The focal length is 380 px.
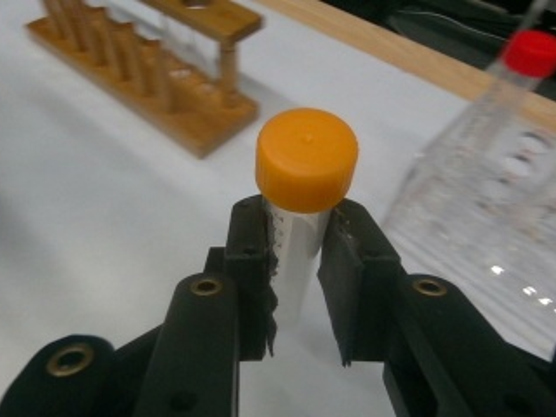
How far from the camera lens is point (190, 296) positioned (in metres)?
0.066

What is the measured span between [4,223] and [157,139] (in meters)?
0.118

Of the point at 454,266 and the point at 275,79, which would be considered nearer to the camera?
the point at 454,266

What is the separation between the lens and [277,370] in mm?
196

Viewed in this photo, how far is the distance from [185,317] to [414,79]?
367mm

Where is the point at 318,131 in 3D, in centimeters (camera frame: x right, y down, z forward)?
(0.7, -1.3, 6.4)

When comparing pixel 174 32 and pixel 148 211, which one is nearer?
pixel 148 211

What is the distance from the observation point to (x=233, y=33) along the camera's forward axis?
23.3 cm

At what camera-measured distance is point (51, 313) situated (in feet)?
0.661

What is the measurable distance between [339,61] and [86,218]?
274 millimetres

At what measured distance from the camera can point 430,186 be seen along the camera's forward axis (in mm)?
206

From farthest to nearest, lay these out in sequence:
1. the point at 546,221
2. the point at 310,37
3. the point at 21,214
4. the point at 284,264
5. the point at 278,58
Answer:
the point at 310,37 > the point at 278,58 > the point at 21,214 > the point at 546,221 > the point at 284,264

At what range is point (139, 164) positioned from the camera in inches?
10.73

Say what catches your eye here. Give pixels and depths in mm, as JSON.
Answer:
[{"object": "orange-capped tube", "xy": [306, 186], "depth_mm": 61}]

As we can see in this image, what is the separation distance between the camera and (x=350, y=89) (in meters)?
0.349

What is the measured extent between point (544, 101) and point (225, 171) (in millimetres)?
340

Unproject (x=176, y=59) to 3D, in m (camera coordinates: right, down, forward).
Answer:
(-0.090, -0.131, 0.327)

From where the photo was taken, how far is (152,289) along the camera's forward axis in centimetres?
21.6
